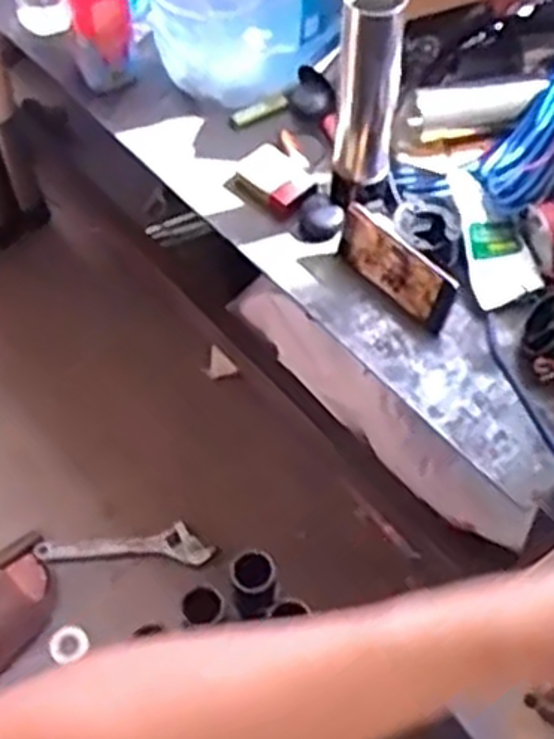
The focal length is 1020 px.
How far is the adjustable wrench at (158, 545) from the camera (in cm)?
163.5
